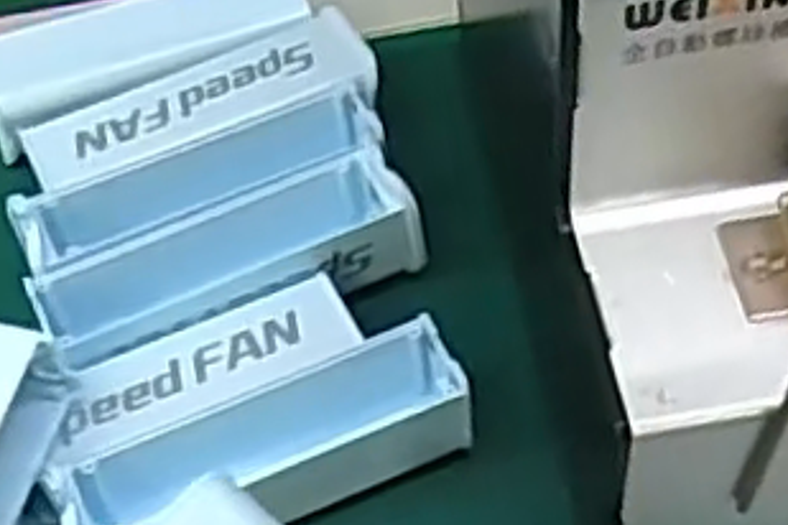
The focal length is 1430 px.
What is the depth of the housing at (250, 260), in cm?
37.8
